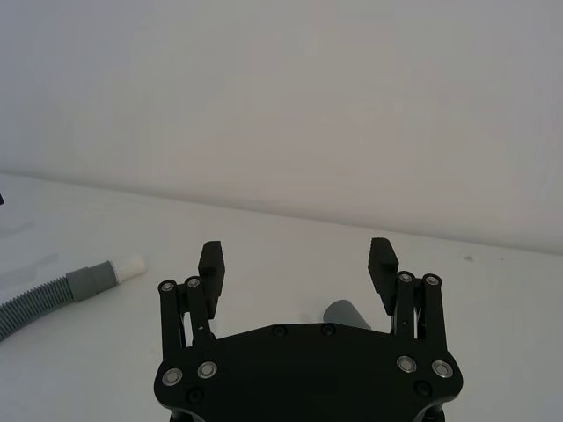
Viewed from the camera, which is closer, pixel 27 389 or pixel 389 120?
pixel 27 389

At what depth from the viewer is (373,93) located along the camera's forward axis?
13.95 inches

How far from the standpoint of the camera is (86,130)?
0.489 metres

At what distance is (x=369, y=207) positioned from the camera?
0.424 m

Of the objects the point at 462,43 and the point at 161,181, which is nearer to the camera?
the point at 462,43

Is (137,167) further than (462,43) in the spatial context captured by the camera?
Yes

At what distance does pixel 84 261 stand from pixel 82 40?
0.879 ft

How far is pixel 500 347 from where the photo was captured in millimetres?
279

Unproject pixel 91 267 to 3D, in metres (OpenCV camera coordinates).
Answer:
(-0.178, 0.053, 0.320)

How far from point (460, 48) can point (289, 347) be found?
327 millimetres

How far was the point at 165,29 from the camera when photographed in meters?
0.381

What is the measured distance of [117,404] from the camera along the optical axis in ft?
0.777

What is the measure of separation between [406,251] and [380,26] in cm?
23.7

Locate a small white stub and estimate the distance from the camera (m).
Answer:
(132, 263), 0.365 m

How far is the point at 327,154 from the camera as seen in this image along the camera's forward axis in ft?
1.322

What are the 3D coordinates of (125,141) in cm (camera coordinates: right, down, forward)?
(-22.1, -9.6, 48.1)

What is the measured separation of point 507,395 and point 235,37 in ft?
1.301

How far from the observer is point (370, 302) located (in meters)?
0.330
